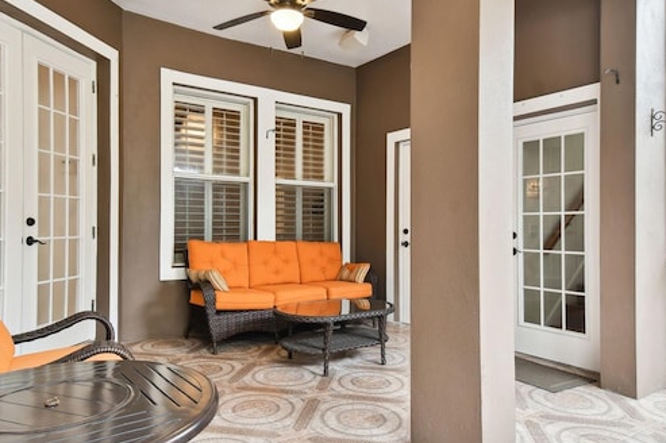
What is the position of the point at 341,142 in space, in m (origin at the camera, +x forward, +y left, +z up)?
(5.70, -0.10, 0.99)

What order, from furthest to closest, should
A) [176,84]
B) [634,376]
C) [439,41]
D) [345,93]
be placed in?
1. [345,93]
2. [176,84]
3. [634,376]
4. [439,41]

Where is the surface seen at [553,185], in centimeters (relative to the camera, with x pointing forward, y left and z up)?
(382, -182, 30)

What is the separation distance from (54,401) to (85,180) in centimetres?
309

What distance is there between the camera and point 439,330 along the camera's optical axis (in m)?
2.10

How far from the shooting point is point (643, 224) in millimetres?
3014

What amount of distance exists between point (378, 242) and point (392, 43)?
2.25 meters

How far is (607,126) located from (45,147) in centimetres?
406

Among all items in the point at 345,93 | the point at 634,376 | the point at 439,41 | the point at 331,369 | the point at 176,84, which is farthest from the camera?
the point at 345,93

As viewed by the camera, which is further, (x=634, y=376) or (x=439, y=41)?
(x=634, y=376)

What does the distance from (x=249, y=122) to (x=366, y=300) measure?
239 cm

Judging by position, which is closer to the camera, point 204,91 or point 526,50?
point 526,50

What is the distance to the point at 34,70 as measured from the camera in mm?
3273

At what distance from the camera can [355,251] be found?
5.74m

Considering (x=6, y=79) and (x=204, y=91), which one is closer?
(x=6, y=79)

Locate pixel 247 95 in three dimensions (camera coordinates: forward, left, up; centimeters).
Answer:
(491, 93, 138)

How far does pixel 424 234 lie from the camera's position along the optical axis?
86.3 inches

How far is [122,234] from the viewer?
13.6 feet

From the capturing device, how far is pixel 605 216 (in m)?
3.13

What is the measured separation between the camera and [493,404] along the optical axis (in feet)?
6.41

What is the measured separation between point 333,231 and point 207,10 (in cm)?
283

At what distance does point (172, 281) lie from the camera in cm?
446

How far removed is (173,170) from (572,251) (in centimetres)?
369
